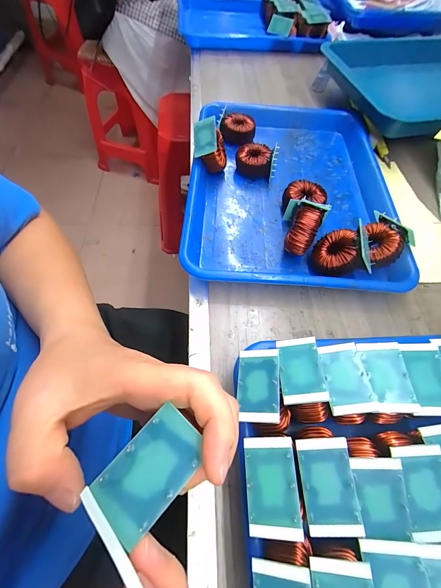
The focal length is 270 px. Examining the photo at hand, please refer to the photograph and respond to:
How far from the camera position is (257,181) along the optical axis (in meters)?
0.374

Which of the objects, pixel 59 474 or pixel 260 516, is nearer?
pixel 59 474

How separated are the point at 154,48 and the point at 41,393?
49.23 inches

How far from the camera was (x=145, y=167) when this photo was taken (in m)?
1.344

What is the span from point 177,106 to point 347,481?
1096 millimetres

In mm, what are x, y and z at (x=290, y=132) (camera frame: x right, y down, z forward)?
(114, -262, 439)

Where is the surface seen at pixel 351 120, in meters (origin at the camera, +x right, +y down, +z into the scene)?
(0.197, -0.262, 0.409)

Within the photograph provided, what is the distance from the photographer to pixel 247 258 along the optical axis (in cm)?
30.9

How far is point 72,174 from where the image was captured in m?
1.529

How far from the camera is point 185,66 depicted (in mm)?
968

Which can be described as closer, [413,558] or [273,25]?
[413,558]

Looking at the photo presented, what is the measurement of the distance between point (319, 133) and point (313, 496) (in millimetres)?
479

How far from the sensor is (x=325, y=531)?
155mm

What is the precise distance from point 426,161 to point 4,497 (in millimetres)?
593

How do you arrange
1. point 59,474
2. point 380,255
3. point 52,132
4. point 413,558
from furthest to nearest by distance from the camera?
point 52,132
point 380,255
point 413,558
point 59,474

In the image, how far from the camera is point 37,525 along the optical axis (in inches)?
7.25

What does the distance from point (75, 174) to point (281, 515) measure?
179.8cm

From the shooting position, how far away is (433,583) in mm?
142

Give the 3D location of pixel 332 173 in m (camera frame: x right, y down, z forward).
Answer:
(0.163, -0.174, 0.392)

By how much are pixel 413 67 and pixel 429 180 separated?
0.919 feet

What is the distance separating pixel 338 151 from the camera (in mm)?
412

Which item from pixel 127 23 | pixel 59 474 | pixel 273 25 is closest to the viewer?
pixel 59 474

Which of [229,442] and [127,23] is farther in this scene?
[127,23]
